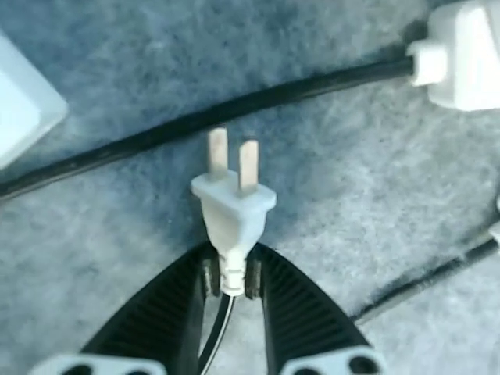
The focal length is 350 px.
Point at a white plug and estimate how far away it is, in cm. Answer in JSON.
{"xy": [237, 203], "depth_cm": 9.5}
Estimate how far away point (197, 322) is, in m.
0.10
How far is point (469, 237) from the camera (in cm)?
13.1
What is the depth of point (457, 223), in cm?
12.9
